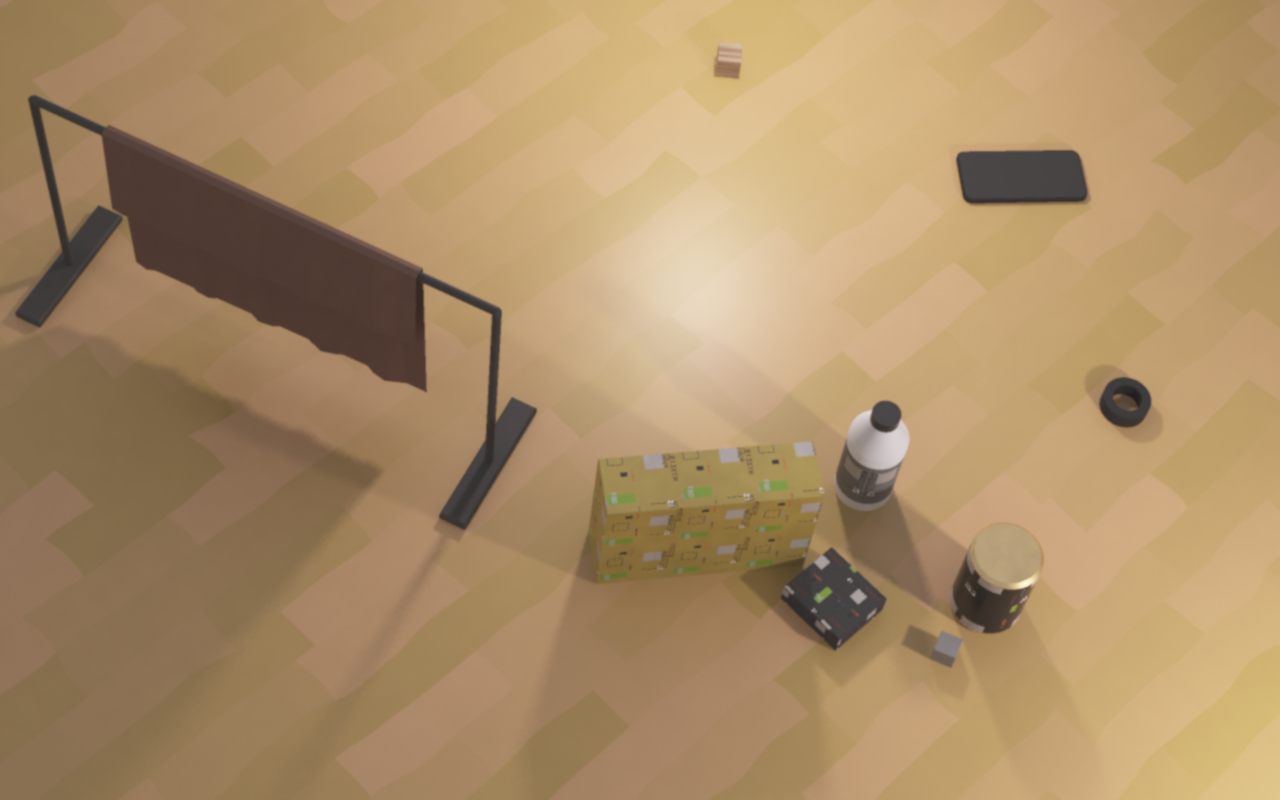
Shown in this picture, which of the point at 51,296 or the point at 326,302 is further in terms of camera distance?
the point at 51,296

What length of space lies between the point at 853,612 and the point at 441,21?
2.896 ft

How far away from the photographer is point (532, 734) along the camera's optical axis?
2.29 metres

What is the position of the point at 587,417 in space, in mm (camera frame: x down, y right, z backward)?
(19, -56, -2481)

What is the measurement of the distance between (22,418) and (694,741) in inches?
30.32

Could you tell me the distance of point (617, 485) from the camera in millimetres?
2270

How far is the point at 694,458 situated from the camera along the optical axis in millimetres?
2293

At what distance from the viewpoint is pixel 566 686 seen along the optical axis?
7.607 feet

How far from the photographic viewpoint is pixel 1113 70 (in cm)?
278.8

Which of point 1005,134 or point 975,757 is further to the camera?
point 1005,134

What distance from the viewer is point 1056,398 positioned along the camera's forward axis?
8.338ft

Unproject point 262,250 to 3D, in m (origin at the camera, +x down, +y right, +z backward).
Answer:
(-0.146, -0.368, -2.285)

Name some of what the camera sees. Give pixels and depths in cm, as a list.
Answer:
- cube [946,649]: 234.8 cm
- phone [1021,176]: 268.4 cm

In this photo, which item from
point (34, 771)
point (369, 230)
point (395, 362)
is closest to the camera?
point (34, 771)

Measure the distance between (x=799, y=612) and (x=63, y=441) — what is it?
30.51 inches

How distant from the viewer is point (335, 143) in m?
2.64

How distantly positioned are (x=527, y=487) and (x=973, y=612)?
474 mm

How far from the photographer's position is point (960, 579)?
2.35 m
